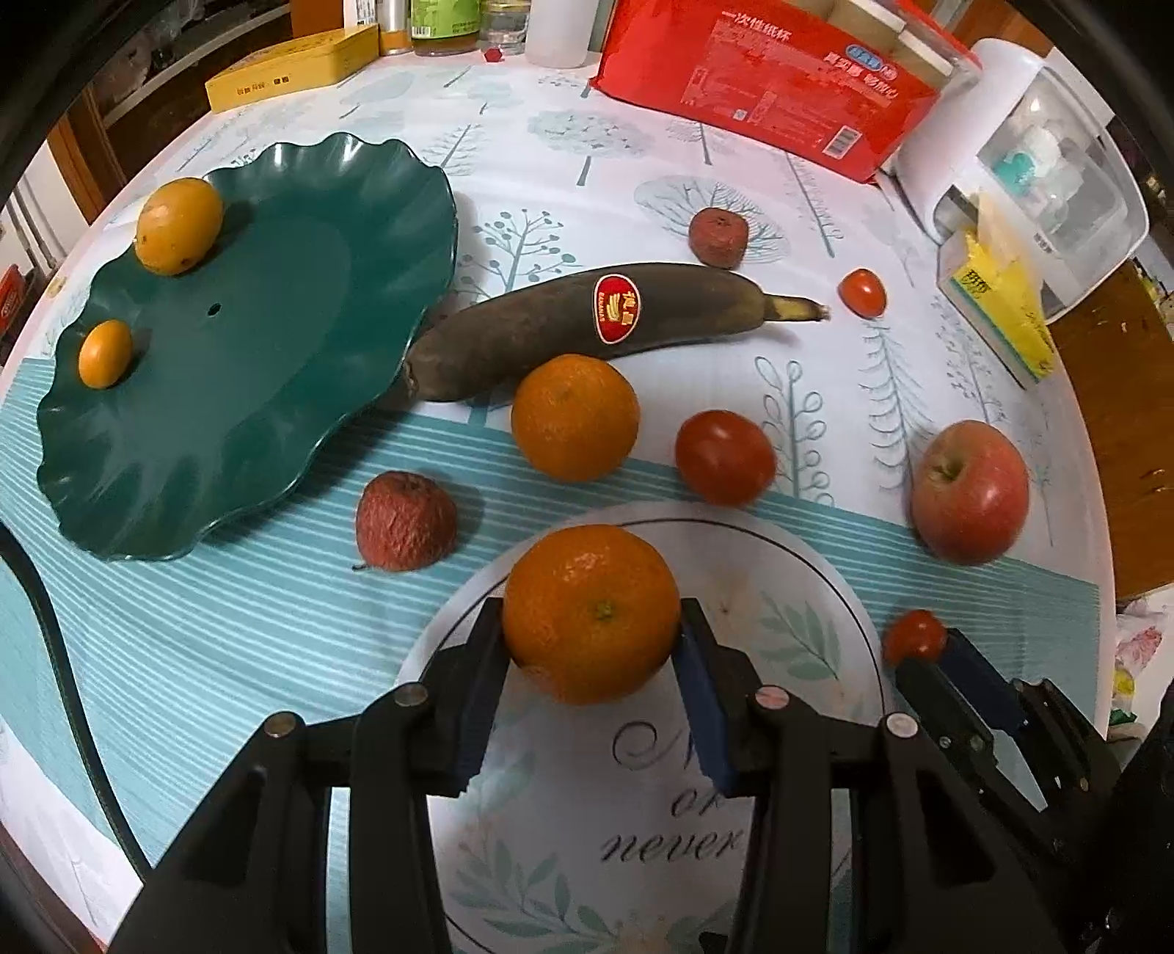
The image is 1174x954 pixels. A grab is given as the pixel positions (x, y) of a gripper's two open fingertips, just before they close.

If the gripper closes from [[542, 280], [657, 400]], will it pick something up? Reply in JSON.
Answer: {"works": true}

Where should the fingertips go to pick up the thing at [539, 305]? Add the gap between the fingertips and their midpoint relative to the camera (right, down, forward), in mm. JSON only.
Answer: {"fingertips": [[503, 290], [681, 390]], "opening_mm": 81, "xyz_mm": [2, -61, 164]}

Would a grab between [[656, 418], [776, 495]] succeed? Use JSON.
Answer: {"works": true}

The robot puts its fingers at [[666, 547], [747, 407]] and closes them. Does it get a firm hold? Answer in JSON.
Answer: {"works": true}

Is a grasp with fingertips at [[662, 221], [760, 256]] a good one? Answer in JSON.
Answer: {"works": true}

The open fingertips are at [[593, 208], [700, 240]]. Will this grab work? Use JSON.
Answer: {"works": false, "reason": "finger_hits_object"}

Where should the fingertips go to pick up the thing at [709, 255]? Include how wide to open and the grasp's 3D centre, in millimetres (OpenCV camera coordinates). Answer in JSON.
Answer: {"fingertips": [[667, 220], [759, 270]], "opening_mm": 53, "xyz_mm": [65, -128, 196]}

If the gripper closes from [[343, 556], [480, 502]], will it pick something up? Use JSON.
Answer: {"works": true}

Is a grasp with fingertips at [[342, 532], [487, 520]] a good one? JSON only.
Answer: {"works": true}

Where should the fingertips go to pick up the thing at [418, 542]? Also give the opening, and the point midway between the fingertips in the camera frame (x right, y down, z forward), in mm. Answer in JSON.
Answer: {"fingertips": [[346, 587], [475, 480]], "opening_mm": 54, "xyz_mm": [-54, 11, 133]}

